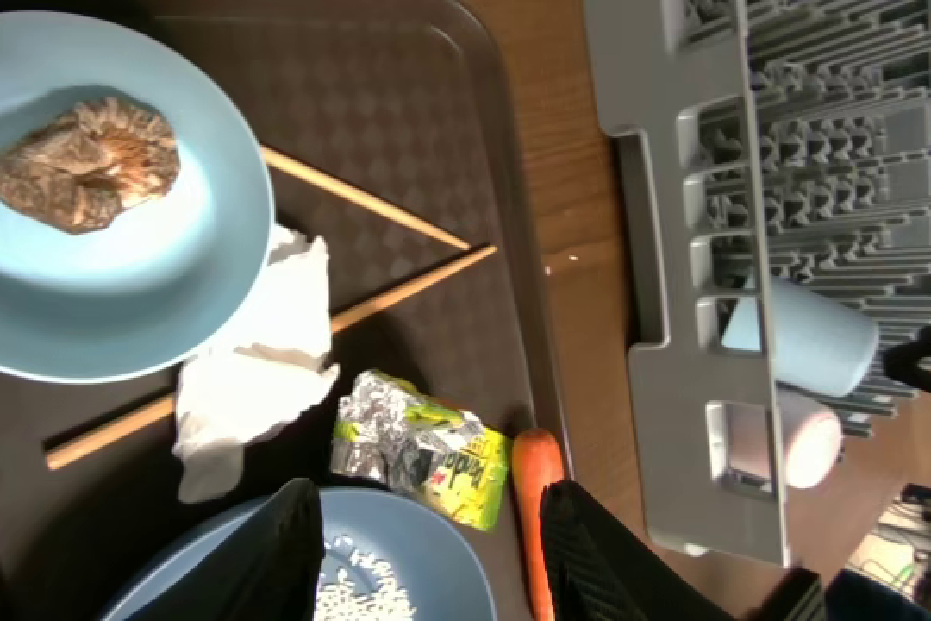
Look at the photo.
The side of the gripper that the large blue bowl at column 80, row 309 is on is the left.
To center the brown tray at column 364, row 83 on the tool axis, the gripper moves 3.6 centimetres left and 5.1 centimetres up.
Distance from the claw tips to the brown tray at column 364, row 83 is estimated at 24.9 centimetres.
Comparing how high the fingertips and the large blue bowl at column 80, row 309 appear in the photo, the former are lower.
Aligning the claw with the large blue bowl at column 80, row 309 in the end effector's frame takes 13.6 centimetres left and 2.1 centimetres down.
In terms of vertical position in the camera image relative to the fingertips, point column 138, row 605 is further down.
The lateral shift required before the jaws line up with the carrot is 6.1 centimetres right.
